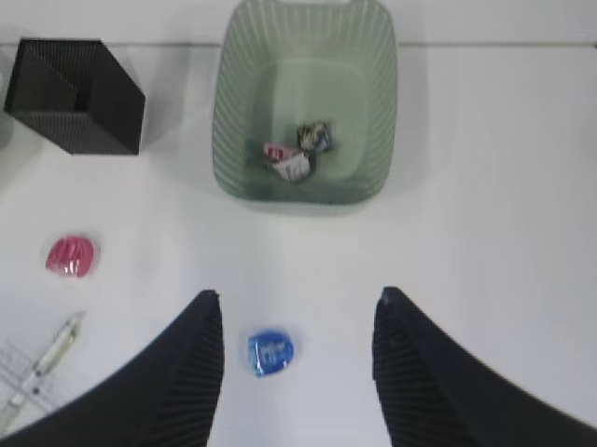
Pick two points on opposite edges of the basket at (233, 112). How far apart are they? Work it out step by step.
Real span: about 16.0 cm
Edge pixels: (214, 99), (397, 104)
Span in the image = sqrt((397 - 214)^2 + (104 - 99)^2) = 183 px
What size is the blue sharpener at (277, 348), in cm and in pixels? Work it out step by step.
Real span: about 4.2 cm
Edge pixels: (248, 358), (293, 343)
Span in the image = sqrt((293 - 248)^2 + (358 - 343)^2) = 47 px
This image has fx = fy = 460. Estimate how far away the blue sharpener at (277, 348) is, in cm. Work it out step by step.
Depth = focal length * real span / span in the image = 460 * 4.2 / 47 = 41.1 cm
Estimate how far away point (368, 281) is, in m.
0.439
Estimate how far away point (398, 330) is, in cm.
9.6
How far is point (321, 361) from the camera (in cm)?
42.3
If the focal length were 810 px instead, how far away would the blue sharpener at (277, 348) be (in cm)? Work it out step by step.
Depth = focal length * real span / span in the image = 810 * 4.2 / 47 = 72.4 cm
